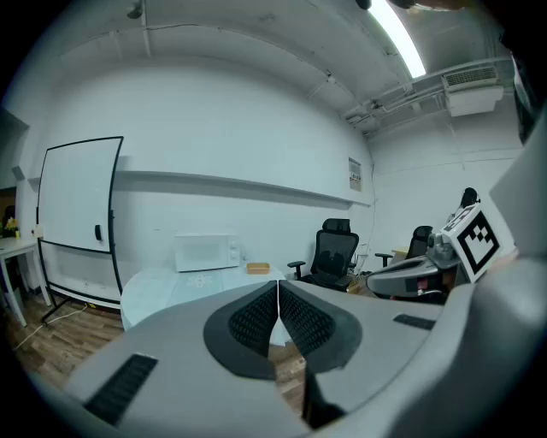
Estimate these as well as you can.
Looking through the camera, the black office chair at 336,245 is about 135.3 cm away.
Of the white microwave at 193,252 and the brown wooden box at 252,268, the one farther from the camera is the brown wooden box.
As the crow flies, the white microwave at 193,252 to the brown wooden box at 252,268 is 42.9 cm.
